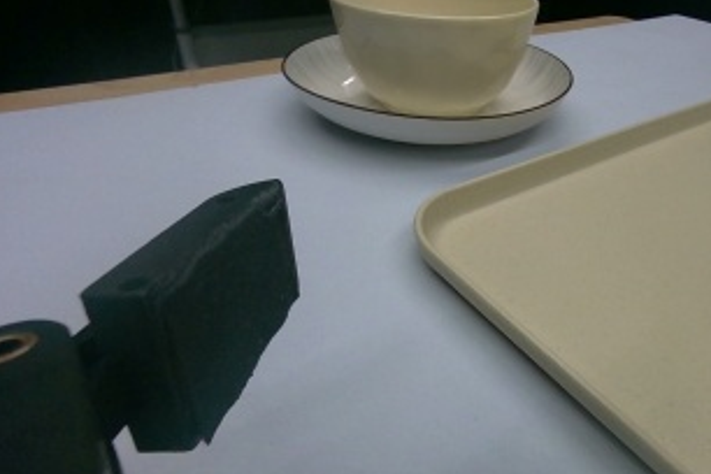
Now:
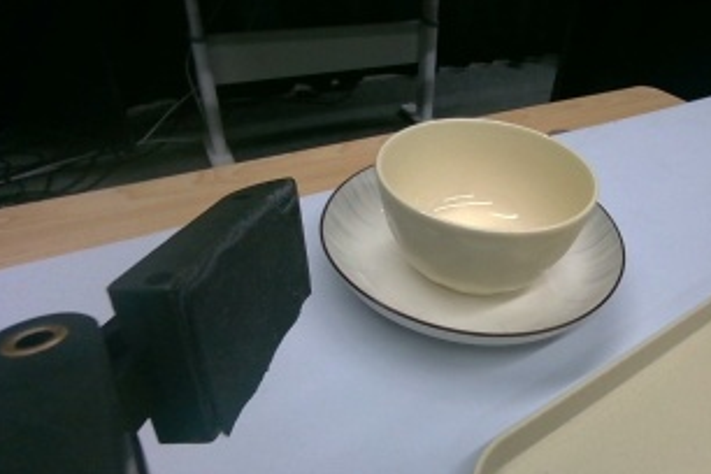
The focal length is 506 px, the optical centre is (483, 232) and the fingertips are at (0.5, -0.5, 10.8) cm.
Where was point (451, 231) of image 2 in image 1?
[398, 23]
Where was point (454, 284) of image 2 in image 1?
[412, 107]
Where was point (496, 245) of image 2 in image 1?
[440, 35]
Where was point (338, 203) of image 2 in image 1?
[301, 57]
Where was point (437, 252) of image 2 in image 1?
[389, 62]
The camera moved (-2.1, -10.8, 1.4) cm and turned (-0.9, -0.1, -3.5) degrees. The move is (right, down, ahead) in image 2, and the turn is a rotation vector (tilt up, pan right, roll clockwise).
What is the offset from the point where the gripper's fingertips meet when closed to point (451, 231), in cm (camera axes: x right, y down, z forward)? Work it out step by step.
Match in image 1: (398, 23)
Lens distortion: small
Corrected for the turn = (398, 23) rotated by (0.9, 0.1, 3.5) degrees = (412, 9)
Shift in y = 9 − 231 = -222 px
Pixels from centre = 9 − 232 = -223 px
Depth = (focal length × move down − pixels from centre × move ahead) / shift = (506 × (-10.8) − (-223) × 1.4) / (-222) = (-5464.8 − (-312.2)) / (-222) = -5152.6 / (-222) = 23.2 cm
Right of the camera = (x − centre x) × depth / focal length = (451 − 483) × 23.2 / 506 = -1.5 cm
Down from the camera = (y − centre y) × depth / focal length = (231 − 232) × 23.2 / 506 = 0.0 cm
From the fingertips = (right, down, depth) − fingertips = (-1.5, 0.0, 23.2) − (0.5, -0.5, 10.8) = (-2.0, 0.5, 12.4) cm
Between the fingers? no
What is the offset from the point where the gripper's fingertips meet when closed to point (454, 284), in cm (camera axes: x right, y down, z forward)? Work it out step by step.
Match in image 1: (412, 107)
Lens distortion: small
Corrected for the turn = (412, 107) rotated by (0.9, 0.1, 3.5) degrees = (421, 94)
Shift in y = 94 − 284 = -190 px
Pixels from centre = 94 − 232 = -138 px
Depth = (focal length × move down − pixels from centre × move ahead) / shift = (506 × (-10.8) − (-138) × 1.4) / (-190) = (-5464.8 − (-193.2)) / (-190) = -5271.6 / (-190) = 27.7 cm
Right of the camera = (x − centre x) × depth / focal length = (454 − 483) × 27.7 / 506 = -1.6 cm
Down from the camera = (y − centre y) × depth / focal length = (284 − 232) × 27.7 / 506 = 2.8 cm
From the fingertips = (right, down, depth) − fingertips = (-1.6, 2.8, 27.7) − (0.5, -0.5, 10.8) = (-2.1, 3.3, 16.9) cm
Between the fingers? no
